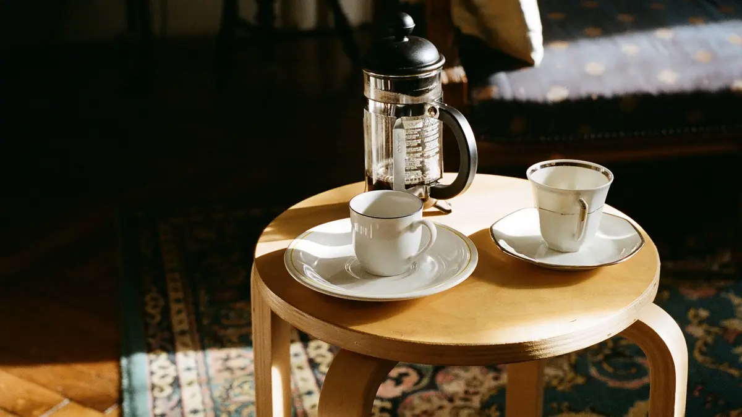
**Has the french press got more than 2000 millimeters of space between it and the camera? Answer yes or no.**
no

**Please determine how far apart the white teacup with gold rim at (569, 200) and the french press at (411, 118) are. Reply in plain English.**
About 194 millimeters, straight-line.

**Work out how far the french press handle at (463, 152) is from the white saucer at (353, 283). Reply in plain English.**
Somewhere around 188 millimeters.

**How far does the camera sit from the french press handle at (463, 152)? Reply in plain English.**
The french press handle at (463, 152) sits about 1081 millimeters away.

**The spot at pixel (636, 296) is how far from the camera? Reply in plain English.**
I'd estimate 956 millimeters.

